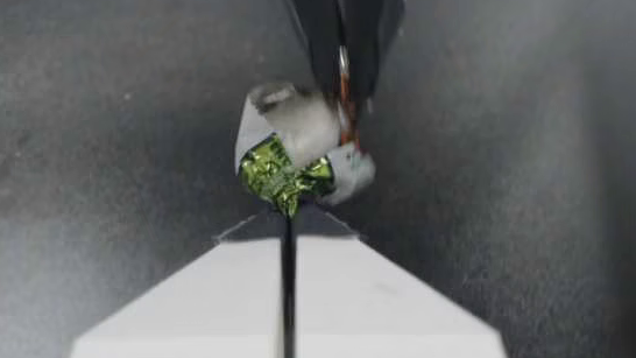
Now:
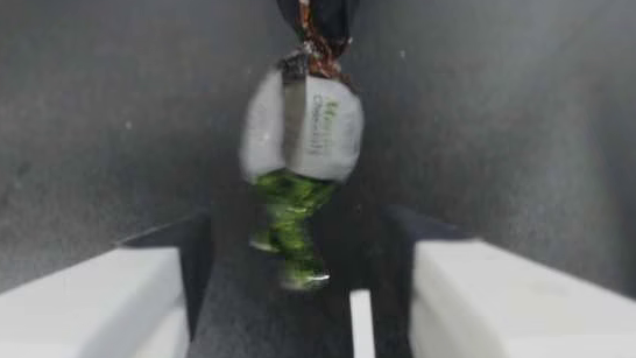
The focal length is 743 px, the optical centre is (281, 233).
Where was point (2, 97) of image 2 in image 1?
[1, 64]
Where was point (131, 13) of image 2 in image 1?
out of view
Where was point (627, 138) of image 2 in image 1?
[616, 123]
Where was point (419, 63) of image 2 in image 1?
[417, 42]
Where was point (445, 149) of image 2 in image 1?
[440, 130]
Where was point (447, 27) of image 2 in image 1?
[446, 6]
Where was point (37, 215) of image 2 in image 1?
[38, 185]
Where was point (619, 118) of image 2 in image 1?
[609, 103]
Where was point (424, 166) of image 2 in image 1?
[419, 146]
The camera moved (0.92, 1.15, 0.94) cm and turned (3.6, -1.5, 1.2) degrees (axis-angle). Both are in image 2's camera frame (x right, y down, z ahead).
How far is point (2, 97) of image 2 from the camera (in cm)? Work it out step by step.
Same point in image 1: (1, 64)
Lens distortion: small
Without the rotation = (1, 64) rotated by (-3.6, 1.5, -1.2) degrees = (23, 119)
Parallax in y = 119 - 97 = 22 px
Pixels from centre = 119 - 233 = -114 px
Depth = (focal length * move down - pixels from centre * move ahead) / parallax = (743 * 1.15 - (-114) * 0.94) / 22 = (854.45 - (-107.16)) / 22 = 961.61 / 22 = 43.7 cm
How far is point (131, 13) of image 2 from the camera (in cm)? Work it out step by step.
Same point in image 1: out of view, so can't triangulate
Depth by eye: about 46.2 cm
